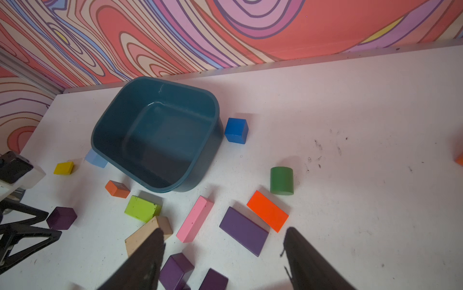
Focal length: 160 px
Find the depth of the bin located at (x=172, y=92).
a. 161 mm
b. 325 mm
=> b
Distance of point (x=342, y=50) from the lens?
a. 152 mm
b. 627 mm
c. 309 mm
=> c
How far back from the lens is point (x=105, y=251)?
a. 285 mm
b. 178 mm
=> a
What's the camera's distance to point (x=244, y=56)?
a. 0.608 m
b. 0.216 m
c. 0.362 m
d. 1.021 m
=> c
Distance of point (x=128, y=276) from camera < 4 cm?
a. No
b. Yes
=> a
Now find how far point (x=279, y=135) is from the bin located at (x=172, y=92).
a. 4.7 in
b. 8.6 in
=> b
